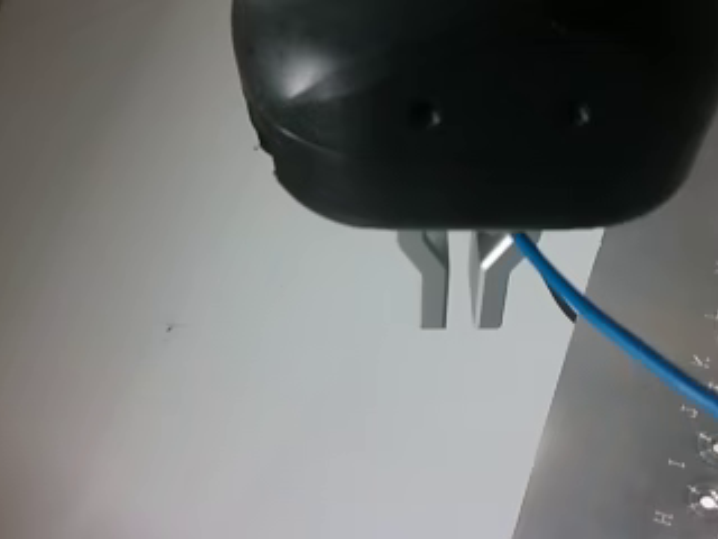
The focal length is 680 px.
> How far away from the viewer does the spot at (588, 355) sit?
26.8 cm
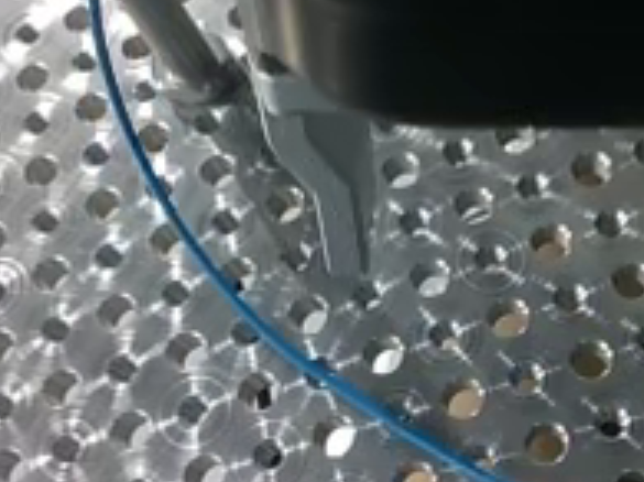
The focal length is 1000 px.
> How far away from the viewer does the spot at (355, 354) sit?
22.2 cm
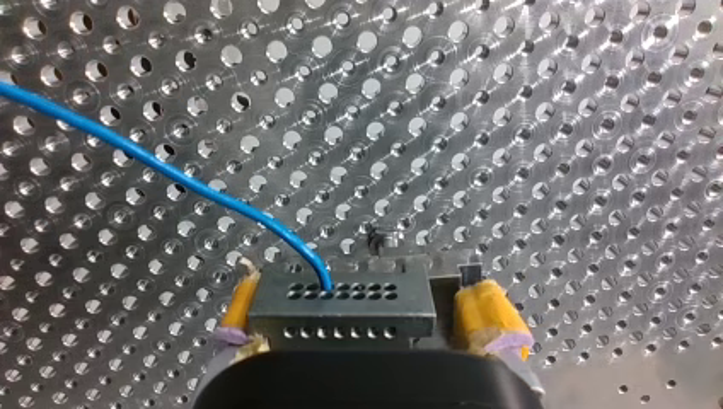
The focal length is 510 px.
> How far away from the viewer does the spot at (133, 309) sit?
27.9 cm
